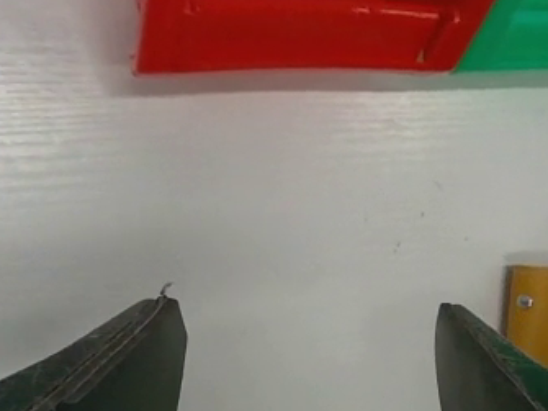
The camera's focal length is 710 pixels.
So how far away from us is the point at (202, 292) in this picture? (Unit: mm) 257 mm
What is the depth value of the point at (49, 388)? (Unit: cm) 9.5 cm
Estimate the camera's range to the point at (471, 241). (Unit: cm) 30.8 cm
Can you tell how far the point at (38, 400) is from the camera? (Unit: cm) 9.0 cm
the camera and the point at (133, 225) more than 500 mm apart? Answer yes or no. no
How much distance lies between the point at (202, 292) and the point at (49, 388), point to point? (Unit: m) 0.162 m
